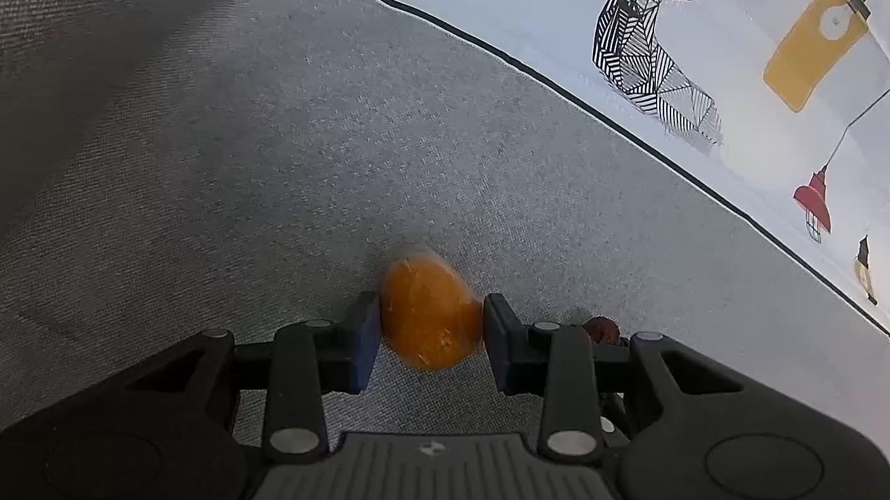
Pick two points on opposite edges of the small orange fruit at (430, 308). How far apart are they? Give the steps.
Physical size ≈ 3.9 cm
Edge pixels: (428, 255), (434, 371)
Size in pixels = √((434 - 428)² + (371 - 255)²) = 116 px
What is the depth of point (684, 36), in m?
0.293
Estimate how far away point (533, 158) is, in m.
0.227
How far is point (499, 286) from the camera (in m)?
0.197
